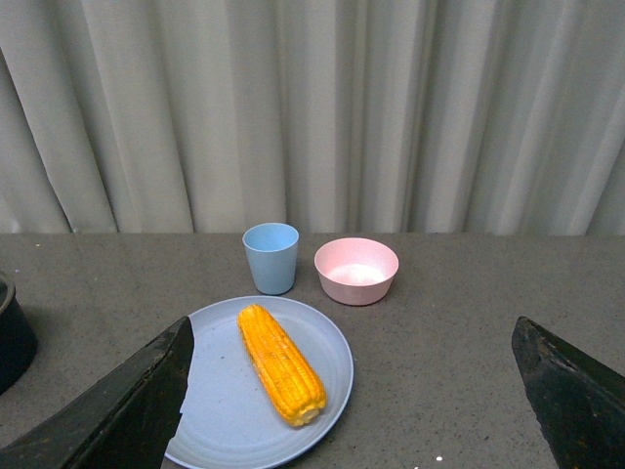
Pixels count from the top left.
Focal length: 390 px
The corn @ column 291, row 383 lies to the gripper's left.
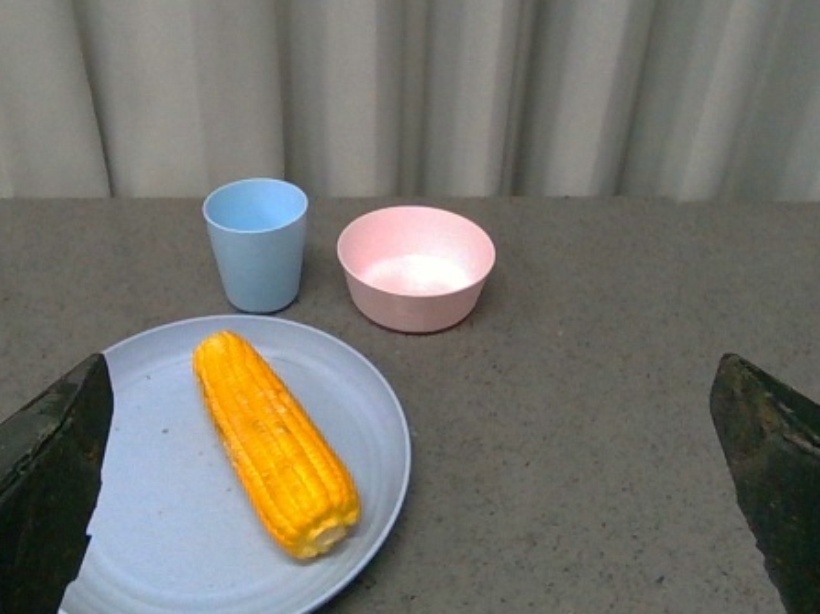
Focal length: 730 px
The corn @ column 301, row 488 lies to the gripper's left.
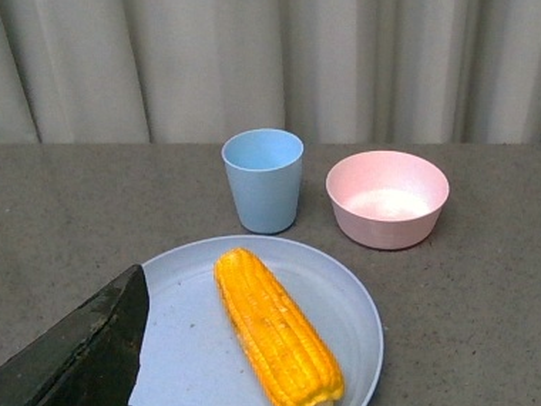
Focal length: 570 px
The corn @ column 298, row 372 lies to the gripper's left.
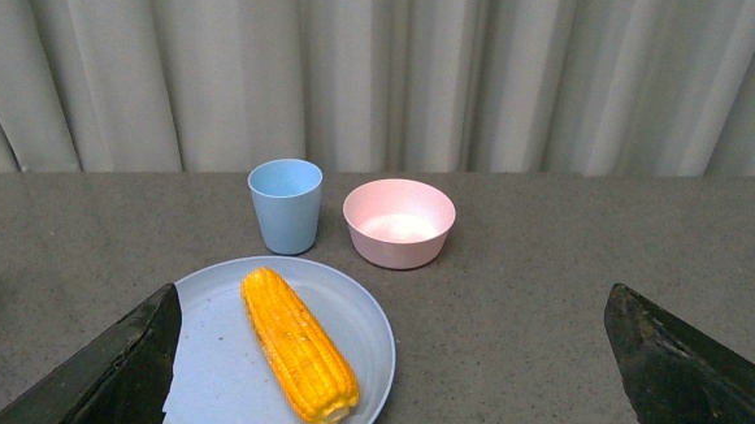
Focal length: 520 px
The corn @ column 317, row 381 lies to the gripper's left.
